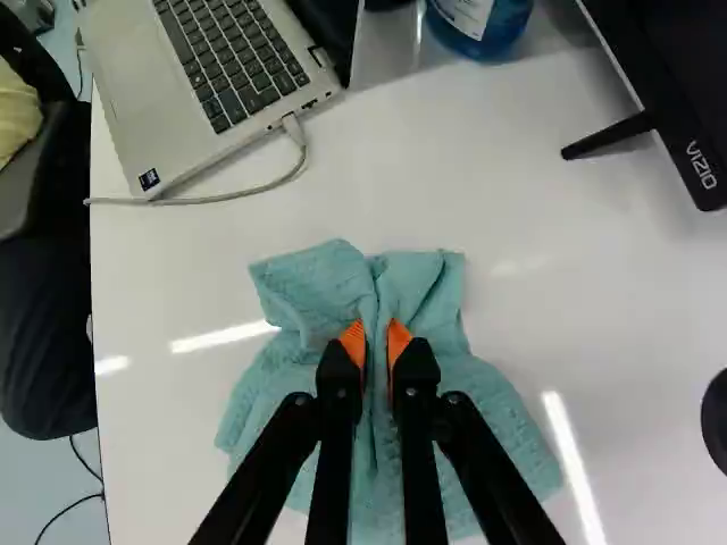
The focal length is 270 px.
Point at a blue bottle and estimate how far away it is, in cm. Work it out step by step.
Pixel: (481, 28)
Edge pixels: (432, 30), (523, 30)
Size in pixels = 523 - 432 = 91 px
Actual size: about 8.3 cm
Depth = focal length * actual size / size in pixels = 270 * 8.3 / 91 = 24.6 cm
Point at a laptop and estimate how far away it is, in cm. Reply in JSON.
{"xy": [198, 76], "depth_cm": 26.9}
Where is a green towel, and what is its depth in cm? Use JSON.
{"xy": [314, 290], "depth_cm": 19.4}
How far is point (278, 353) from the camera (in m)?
0.20
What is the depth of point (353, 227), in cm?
23.6
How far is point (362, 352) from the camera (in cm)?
15.0
